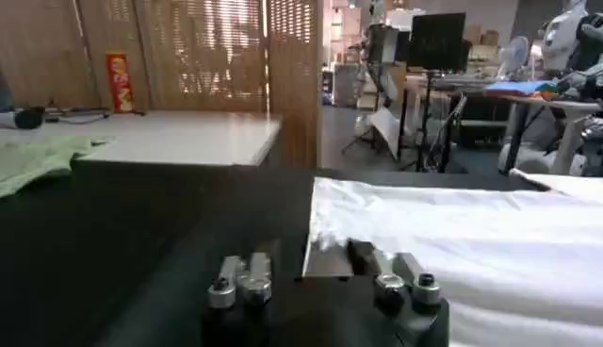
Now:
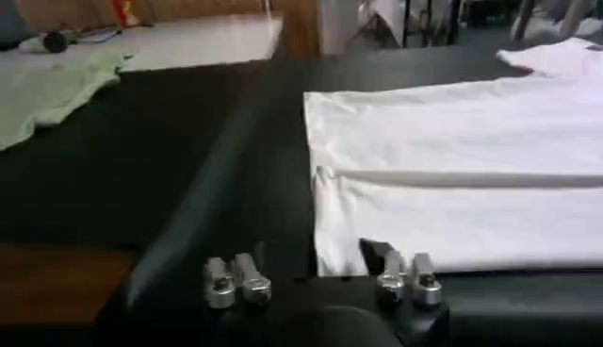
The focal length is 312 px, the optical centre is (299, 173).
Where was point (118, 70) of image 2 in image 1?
[76, 157]
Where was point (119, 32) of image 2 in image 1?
[106, 116]
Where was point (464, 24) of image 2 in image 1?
[455, 144]
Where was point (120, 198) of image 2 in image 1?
out of view
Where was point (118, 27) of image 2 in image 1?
[109, 111]
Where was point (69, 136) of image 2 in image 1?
out of view
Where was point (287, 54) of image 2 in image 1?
[283, 156]
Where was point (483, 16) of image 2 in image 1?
[473, 139]
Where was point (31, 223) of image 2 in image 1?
out of view
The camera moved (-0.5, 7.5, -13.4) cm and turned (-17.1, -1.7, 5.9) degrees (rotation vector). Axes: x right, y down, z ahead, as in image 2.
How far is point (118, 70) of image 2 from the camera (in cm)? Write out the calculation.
In image 1: (76, 157)
Lens distortion: small
Corrected for the turn = (76, 157) rotated by (17.1, 1.7, -5.9) degrees = (74, 85)
Shift in x = 74 − 118 = -44 px
Pixels from centre = 74 − 299 = -225 px
Depth = (focal length × move right − pixels from centre × move ahead) ÷ shift = (312 × (-0.5) − (-225) × (-13.4)) ÷ (-44) = (-156 − 3015) ÷ (-44) = -3171 ÷ (-44) = 72.1 cm
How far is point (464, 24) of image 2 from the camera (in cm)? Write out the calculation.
In image 1: (455, 144)
Lens distortion: small
Corrected for the turn = (455, 144) rotated by (17.1, 1.7, -5.9) degrees = (472, 24)
Shift in x = 472 − 464 = 8 px, too small to triangulate
Estimated depth ≈ 355.1 cm
